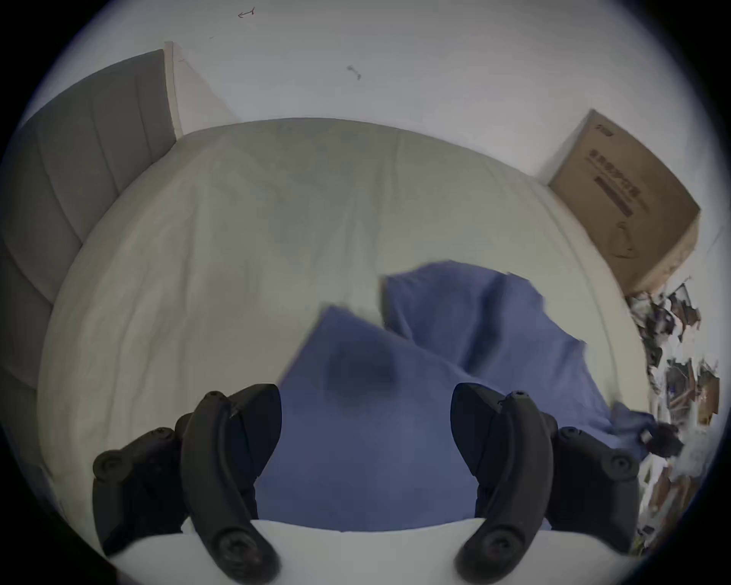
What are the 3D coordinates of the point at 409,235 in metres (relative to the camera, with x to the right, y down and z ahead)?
(0.052, -0.070, 0.253)

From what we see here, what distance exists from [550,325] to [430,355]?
193 millimetres

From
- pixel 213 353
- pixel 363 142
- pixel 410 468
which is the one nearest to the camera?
pixel 410 468

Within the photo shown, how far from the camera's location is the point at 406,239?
248 millimetres

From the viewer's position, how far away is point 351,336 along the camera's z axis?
0.567ft

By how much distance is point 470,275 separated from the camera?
23.6 cm

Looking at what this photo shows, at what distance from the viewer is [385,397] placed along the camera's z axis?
15.0cm

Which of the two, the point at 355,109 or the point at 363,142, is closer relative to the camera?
the point at 363,142

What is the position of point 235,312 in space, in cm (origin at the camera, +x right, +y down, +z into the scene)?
(-11.3, 1.7, 16.6)

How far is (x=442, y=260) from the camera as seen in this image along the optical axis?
240 millimetres

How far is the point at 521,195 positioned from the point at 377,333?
0.570 meters

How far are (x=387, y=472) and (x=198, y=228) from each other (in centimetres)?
31.8

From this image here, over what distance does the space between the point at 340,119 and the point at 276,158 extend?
34.2cm

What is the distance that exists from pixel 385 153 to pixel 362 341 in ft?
1.301

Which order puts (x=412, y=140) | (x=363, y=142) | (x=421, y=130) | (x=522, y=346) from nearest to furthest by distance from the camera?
(x=522, y=346) → (x=363, y=142) → (x=412, y=140) → (x=421, y=130)

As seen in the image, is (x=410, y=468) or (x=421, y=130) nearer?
(x=410, y=468)

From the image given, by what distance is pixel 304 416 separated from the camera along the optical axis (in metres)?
0.134

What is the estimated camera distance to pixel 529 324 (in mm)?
209

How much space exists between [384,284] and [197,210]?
0.274 metres

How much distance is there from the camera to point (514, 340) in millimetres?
194

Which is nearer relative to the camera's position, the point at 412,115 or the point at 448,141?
the point at 412,115

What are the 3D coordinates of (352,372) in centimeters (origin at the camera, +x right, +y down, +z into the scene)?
(-1.0, 5.9, 15.7)

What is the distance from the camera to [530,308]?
22.1cm
